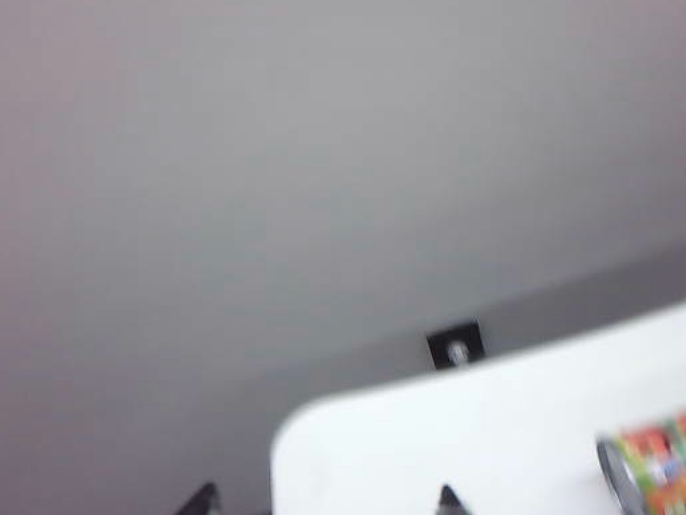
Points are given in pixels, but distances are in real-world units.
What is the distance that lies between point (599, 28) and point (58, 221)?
2.238 feet

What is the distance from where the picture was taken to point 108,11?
2.067 ft

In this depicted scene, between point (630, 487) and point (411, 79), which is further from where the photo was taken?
point (411, 79)

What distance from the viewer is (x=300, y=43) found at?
670 mm

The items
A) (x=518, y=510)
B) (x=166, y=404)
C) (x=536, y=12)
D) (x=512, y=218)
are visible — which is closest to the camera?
(x=518, y=510)

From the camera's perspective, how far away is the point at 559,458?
43.4 cm

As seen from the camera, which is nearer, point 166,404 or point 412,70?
point 412,70

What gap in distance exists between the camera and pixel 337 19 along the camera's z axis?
0.659 m

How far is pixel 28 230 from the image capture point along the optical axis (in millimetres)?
762

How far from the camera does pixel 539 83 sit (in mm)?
729

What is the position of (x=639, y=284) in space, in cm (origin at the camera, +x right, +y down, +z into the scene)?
(47.1, 4.2, 93.7)

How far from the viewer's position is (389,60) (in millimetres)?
693

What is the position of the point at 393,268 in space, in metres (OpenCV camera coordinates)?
(0.073, 0.015, 0.867)

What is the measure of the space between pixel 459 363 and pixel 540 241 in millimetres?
241

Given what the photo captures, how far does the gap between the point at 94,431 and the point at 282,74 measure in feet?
2.082

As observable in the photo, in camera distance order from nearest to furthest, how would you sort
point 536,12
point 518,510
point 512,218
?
point 518,510
point 536,12
point 512,218

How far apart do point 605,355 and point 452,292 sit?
416 millimetres

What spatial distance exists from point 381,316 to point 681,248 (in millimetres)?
473

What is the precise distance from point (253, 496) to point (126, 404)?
320 millimetres

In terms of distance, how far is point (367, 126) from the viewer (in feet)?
2.414

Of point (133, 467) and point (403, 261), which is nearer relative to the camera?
point (403, 261)

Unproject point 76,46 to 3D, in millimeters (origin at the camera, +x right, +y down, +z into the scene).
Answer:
(-271, -216, 646)

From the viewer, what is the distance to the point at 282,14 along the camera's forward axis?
25.60 inches
